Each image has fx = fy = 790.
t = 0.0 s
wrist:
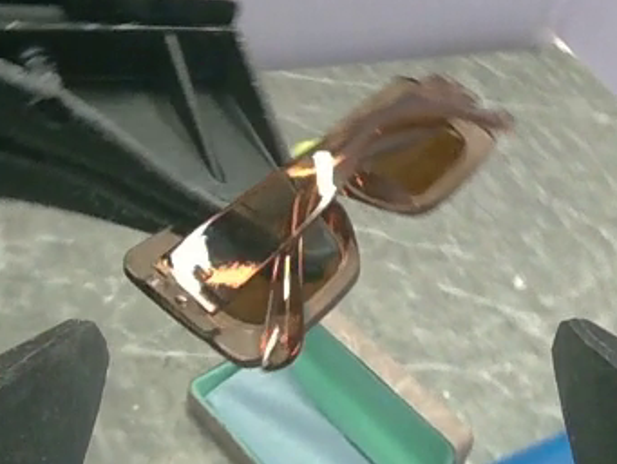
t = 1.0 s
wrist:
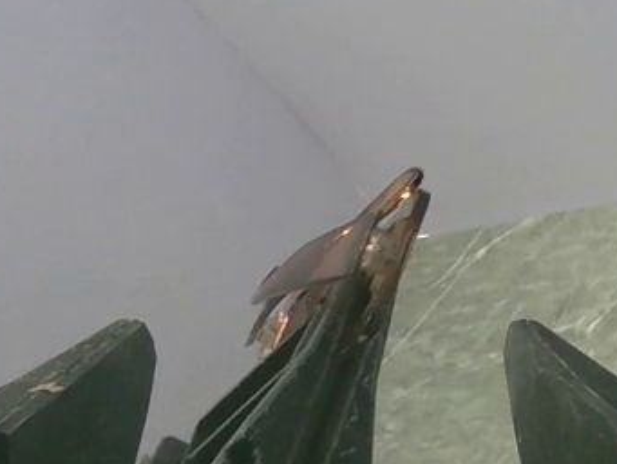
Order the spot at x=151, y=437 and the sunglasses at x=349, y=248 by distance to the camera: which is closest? The sunglasses at x=349, y=248.
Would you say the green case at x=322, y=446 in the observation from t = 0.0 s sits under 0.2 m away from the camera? Nope.
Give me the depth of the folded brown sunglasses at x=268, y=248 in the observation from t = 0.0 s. Somewhere near 0.199 m.
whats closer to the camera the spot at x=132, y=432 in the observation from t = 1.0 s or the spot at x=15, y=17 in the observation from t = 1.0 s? Looks like the spot at x=132, y=432 in the observation from t = 1.0 s.
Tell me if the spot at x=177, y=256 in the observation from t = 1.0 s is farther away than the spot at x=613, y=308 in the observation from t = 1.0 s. Yep.
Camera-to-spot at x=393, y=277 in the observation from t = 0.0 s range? 0.618 m or so.
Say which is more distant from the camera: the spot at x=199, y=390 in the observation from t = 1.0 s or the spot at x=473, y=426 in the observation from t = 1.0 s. The more distant is the spot at x=199, y=390 in the observation from t = 1.0 s.
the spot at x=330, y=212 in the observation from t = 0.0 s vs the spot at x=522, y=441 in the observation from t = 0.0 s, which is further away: My answer is the spot at x=522, y=441 in the observation from t = 0.0 s.
